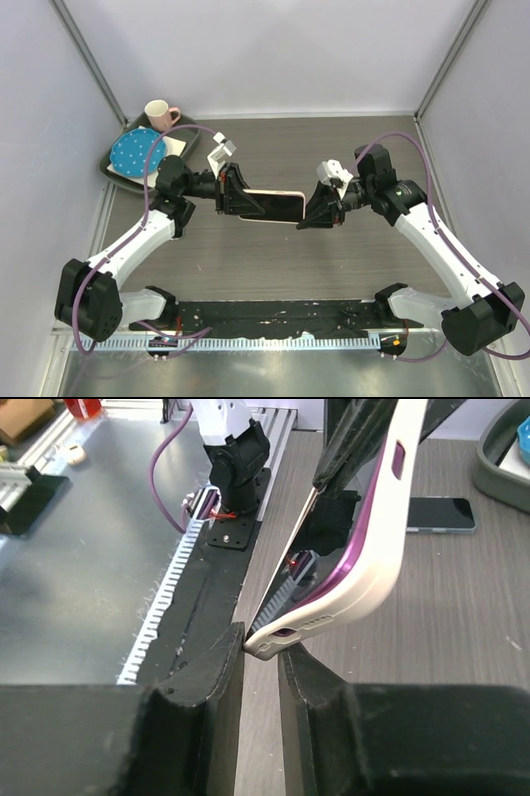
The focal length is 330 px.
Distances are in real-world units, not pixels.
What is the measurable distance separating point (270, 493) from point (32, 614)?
1.451ft

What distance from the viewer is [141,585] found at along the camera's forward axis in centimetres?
51.3

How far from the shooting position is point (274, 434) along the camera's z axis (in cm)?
68.6

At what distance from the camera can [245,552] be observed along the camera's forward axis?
52.8 cm

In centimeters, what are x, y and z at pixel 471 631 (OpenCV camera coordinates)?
(27.2, 4.6, 42.6)

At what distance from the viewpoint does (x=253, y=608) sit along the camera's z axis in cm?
47.4

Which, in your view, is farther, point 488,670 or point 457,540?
point 457,540

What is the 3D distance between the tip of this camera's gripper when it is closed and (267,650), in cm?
3.3

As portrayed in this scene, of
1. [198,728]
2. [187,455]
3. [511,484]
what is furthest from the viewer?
[187,455]

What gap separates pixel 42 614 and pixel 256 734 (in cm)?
38.2

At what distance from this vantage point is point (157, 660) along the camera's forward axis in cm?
44.4

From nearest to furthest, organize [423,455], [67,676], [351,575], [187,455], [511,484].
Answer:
[351,575], [67,676], [511,484], [423,455], [187,455]

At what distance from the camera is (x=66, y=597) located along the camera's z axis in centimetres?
51.5

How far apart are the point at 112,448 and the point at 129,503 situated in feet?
0.650

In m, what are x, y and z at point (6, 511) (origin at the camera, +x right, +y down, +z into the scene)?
(-0.501, -0.165, 0.618)

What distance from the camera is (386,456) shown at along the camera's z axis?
94mm

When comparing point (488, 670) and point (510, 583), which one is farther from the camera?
point (510, 583)

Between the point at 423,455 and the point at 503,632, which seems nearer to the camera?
the point at 503,632

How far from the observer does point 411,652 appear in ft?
1.375

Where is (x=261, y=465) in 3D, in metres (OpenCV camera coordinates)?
(-0.008, -0.199, 0.489)

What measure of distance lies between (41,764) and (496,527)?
62.8 centimetres

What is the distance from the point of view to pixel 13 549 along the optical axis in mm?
581

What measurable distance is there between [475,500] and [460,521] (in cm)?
6.6

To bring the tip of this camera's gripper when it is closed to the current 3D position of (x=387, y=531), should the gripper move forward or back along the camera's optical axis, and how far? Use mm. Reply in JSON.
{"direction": "back", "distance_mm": 70}

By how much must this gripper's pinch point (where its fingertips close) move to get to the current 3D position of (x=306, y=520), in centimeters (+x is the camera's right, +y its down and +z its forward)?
(2.3, -5.7, 1.5)

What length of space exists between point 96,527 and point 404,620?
545 millimetres

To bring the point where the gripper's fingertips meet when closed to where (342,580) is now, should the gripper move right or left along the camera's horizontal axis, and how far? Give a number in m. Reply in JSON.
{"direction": "right", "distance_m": 0.022}
